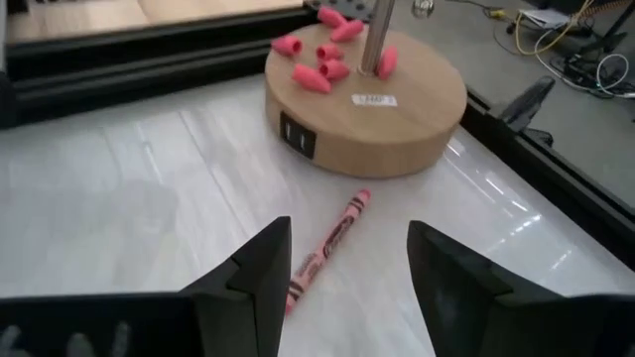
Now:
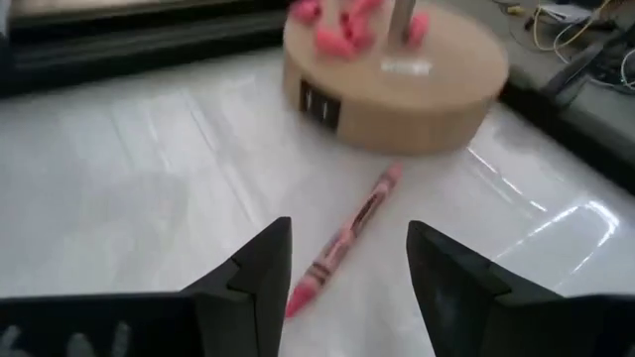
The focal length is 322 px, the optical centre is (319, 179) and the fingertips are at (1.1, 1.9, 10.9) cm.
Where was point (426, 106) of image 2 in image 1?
[392, 137]
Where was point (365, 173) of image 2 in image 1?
[339, 195]
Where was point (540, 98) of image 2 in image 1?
[499, 123]
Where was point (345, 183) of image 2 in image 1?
[321, 205]
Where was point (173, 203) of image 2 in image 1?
[163, 212]
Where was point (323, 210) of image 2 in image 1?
[301, 232]
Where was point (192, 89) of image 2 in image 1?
[181, 115]
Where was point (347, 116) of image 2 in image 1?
[322, 147]
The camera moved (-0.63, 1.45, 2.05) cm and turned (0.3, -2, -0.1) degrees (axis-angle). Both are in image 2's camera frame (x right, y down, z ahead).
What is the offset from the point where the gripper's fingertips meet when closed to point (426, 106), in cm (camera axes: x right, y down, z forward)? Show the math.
Same point in image 1: (392, 137)
Lens distortion: small
Corrected for the turn = (392, 137) rotated by (-0.3, 2, 0.1) degrees = (404, 138)
Shift in y = 138 - 106 = 32 px
Pixels from centre = 138 - 179 = -41 px
Depth = (focal length × move down - pixels from centre × move ahead) / shift = (322 × 1.45 - (-41) × 2.05) / 32 = (466.9 - (-84.05)) / 32 = 550.95 / 32 = 17.2 cm
Right of the camera = (x - centre x) × depth / focal length = (426 - 319) × 17.2 / 322 = 5.7 cm
Down from the camera = (y - centre y) × depth / focal length = (106 - 179) × 17.2 / 322 = -3.9 cm
Offset = (right, down, depth) - fingertips = (5.7, -3.9, 17.2) - (1.1, 1.9, 10.9) = (4.6, -5.8, 6.3) cm
Between the fingers? no
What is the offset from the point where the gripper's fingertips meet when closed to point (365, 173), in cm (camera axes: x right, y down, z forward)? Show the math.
Same point in image 1: (339, 195)
Lens distortion: small
Corrected for the turn = (339, 195) rotated by (-0.3, 2, 0.1) degrees = (350, 197)
Shift in y = 197 - 173 = 24 px
Pixels from centre = 197 - 179 = 18 px
Depth = (focal length × move down - pixels from centre × move ahead) / shift = (322 × 1.45 - 18 × 2.05) / 24 = (466.9 - 36.9) / 24 = 430 / 24 = 17.9 cm
Right of the camera = (x - centre x) × depth / focal length = (365 - 319) × 17.9 / 322 = 2.6 cm
Down from the camera = (y - centre y) × depth / focal length = (173 - 179) × 17.9 / 322 = -0.3 cm
Offset = (right, down, depth) - fingertips = (2.6, -0.3, 17.9) - (1.1, 1.9, 10.9) = (1.5, -2.2, 7.0) cm
Between the fingers? no
